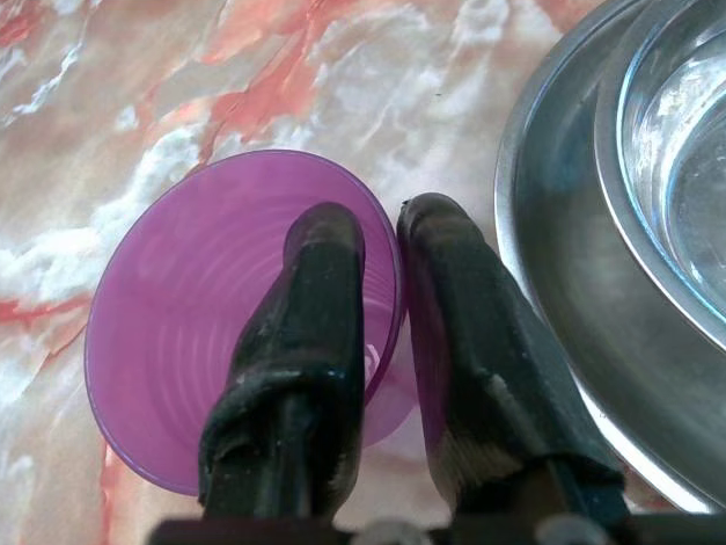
Seen from the camera, which is farther off, the surface at [27, 384] or the purple plastic cup at [168, 328]?
Answer:
the surface at [27, 384]
What's the distance from my viewpoint to the surface at [695, 169]?
Answer:
5.7 inches
How far back from the lens is the surface at [110, 238]?
Answer:
9.5 inches
How do the surface at [610, 16] and the surface at [583, 307] compare, which is closer to the camera?
Answer:
the surface at [583, 307]
Depth check: which is nearer the camera, the surface at [680, 182] or the surface at [481, 162]?
Answer:
the surface at [680, 182]
